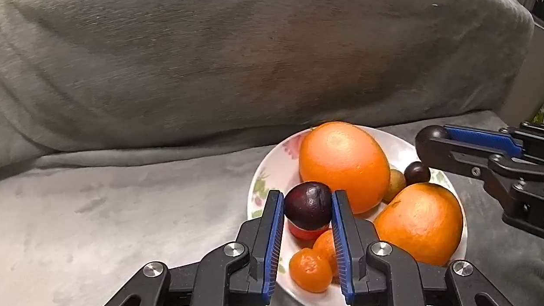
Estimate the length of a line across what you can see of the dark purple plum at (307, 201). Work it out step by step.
Real size ≈ 2.2 cm
Opposite edges: (307, 182), (307, 231)
Apparent size = 231 - 182 = 49 px
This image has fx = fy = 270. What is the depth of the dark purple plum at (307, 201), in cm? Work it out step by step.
Depth = focal length * real size / apparent size = 270 * 2.2 / 49 = 12.1 cm
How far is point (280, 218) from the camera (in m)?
0.10
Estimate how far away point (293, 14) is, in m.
0.18
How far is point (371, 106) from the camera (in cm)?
29.0
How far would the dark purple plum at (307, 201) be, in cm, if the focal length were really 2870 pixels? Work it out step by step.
Depth = focal length * real size / apparent size = 2870 * 2.2 / 49 = 128.9 cm
